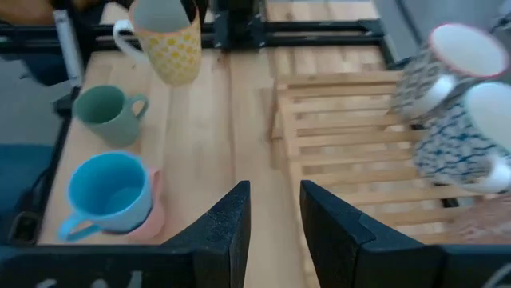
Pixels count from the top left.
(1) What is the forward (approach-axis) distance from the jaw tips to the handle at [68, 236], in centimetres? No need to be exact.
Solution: 15 centimetres
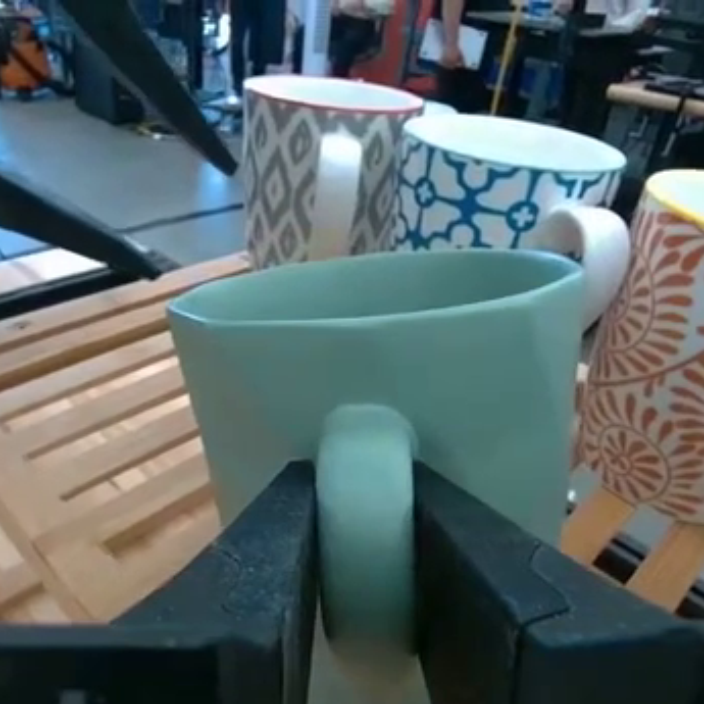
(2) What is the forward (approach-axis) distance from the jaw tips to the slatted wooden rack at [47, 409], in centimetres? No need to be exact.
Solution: 15 centimetres
